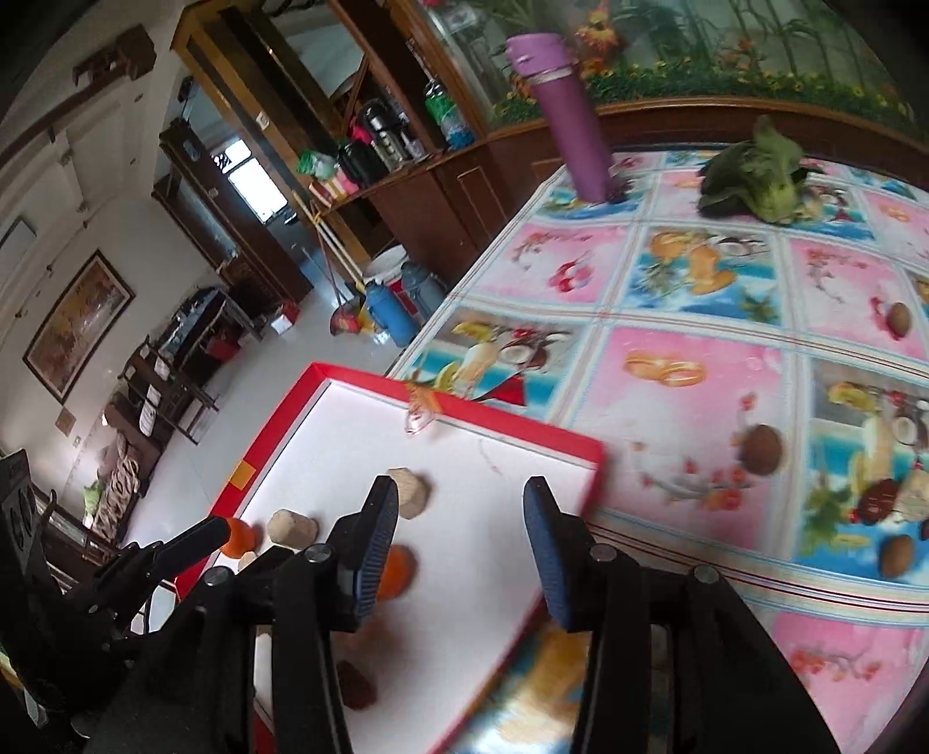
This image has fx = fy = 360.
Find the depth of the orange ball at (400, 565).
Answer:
Looks like 6.7 inches.
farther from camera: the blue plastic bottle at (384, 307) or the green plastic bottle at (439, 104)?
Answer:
I'd go with the blue plastic bottle.
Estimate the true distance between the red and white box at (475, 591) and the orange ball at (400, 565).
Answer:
About 1.6 inches apart.
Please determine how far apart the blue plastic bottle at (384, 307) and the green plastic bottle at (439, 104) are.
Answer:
Around 37.1 inches, point to point.
